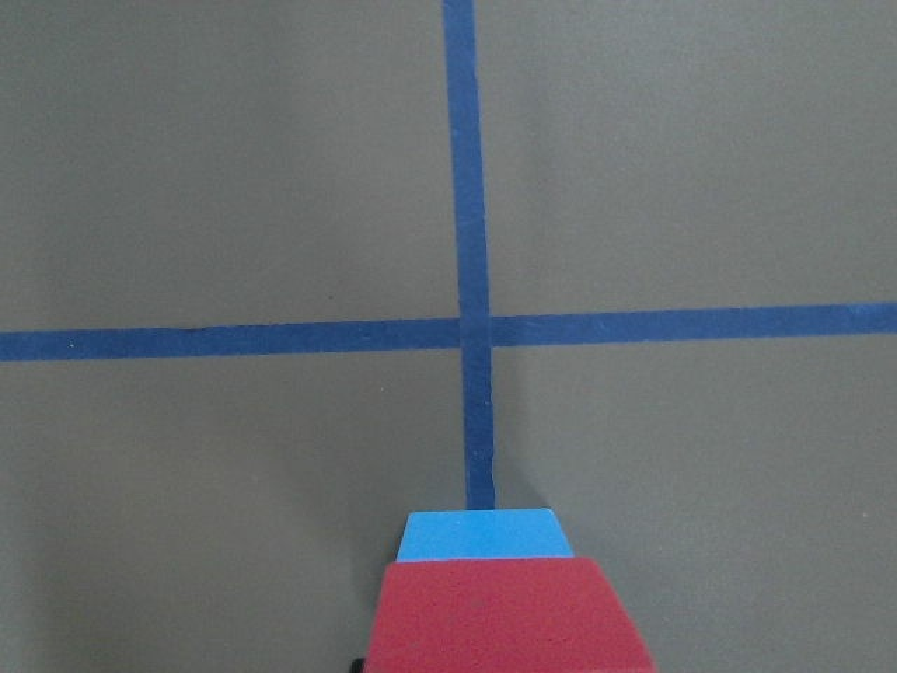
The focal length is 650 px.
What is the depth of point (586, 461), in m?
0.217
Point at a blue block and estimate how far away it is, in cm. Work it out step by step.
Position in the image: (471, 533)
Opposite edges: (403, 536), (562, 532)
Span in the image = sqrt((562 - 403)**2 + (536 - 532)**2) = 159 px
Real span ~ 4.8 cm
Distance from the camera = focal length * real span / span in the image = 650 * 4.8 / 159 = 19.6 cm
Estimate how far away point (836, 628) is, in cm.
21.7
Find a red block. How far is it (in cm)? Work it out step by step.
Position in the image: (522, 616)
Opposite edges: (377, 615), (627, 615)
Span in the image = 627 - 377 = 250 px
Real span ~ 5.1 cm
Distance from the camera = focal length * real span / span in the image = 650 * 5.1 / 250 = 13.3 cm
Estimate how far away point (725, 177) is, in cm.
21.1
